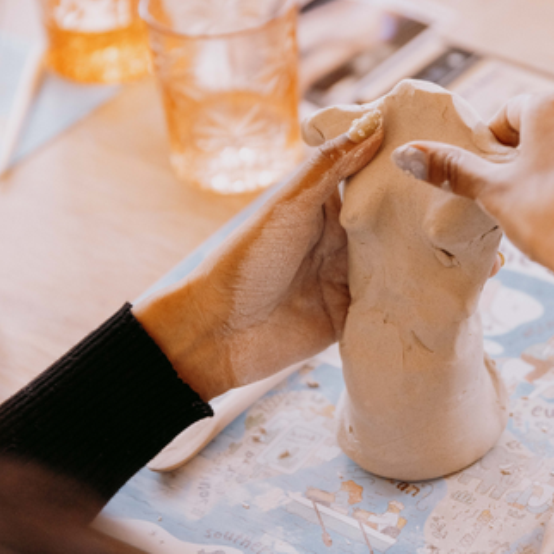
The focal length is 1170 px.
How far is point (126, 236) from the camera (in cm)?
66.7
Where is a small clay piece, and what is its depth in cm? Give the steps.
Location: (417, 298)
Edges: (406, 81), (420, 477)
Apparent size = √((420 − 406)² + (477 − 81)²) = 396 px
True size ≈ 17.0 cm
Depth = focal length × true size ÷ apparent size = 1170 × 17.0 ÷ 396 = 50.2 cm
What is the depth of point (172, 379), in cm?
51.8
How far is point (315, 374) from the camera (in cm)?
58.5
